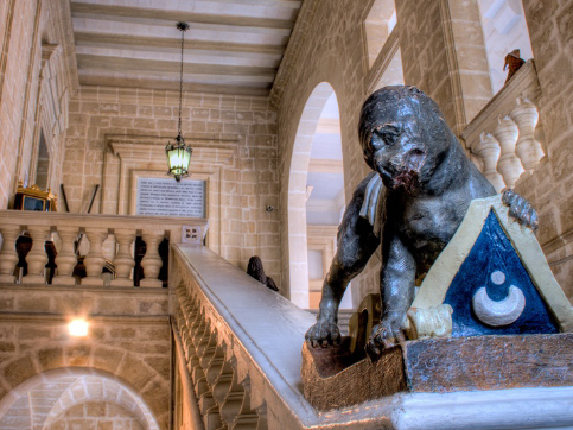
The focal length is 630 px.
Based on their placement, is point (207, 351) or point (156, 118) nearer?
point (207, 351)

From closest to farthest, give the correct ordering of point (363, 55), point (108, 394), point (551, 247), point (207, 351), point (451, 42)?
point (207, 351) < point (551, 247) < point (451, 42) < point (363, 55) < point (108, 394)

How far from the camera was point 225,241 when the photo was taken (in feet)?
35.3

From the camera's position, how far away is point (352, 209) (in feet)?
4.81

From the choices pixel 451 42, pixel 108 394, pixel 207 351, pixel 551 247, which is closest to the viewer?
pixel 207 351

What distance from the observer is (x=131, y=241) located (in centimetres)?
575

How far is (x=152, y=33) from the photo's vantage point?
391 inches

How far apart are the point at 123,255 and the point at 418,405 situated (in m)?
5.12

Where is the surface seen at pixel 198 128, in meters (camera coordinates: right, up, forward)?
(-1.57, 1.54, 11.30)

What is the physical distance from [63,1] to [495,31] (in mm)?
6520

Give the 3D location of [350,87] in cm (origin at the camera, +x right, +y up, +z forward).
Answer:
(78, 155, 769)

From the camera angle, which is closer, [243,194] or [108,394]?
[108,394]

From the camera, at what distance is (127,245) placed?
5.73 meters

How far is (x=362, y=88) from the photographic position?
7.18m

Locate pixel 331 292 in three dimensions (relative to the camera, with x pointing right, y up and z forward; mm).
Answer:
(108, -186, 1526)

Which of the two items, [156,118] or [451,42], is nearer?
[451,42]

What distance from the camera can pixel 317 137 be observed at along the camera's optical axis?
13.4m

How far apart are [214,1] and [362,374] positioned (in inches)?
353

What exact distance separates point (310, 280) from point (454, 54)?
11962 mm

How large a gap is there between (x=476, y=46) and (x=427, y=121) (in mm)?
4355

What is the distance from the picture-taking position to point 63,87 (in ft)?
33.1

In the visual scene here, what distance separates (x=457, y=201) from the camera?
119 centimetres

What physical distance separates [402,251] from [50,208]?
19.8 ft
